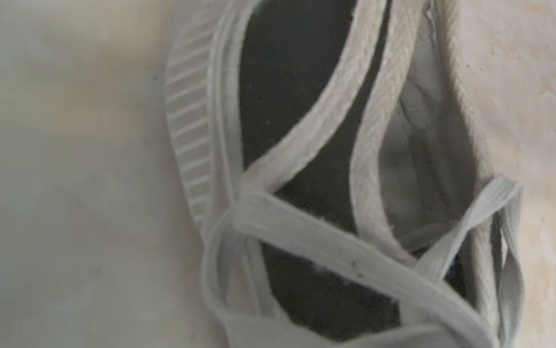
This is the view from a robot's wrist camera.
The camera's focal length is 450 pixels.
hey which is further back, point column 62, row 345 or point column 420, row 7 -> point column 62, row 345
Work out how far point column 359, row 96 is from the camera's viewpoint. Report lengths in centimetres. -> approximately 10.2cm
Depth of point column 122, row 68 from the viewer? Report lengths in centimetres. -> approximately 15.4cm
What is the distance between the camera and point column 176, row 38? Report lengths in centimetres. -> approximately 16.1cm
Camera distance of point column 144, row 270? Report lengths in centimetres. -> approximately 15.0cm
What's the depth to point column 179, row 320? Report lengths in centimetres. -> approximately 15.2cm
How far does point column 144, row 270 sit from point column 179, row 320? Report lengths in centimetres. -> approximately 1.7cm
